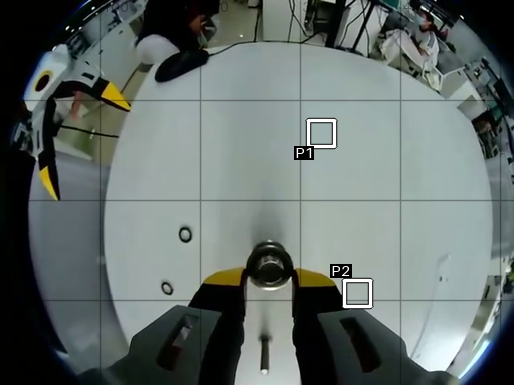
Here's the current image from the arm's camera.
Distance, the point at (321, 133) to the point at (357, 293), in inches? roughly 8.1 inches
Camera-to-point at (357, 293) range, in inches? roughly 6.3 inches
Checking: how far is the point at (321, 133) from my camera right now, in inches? roughly 7.7 inches
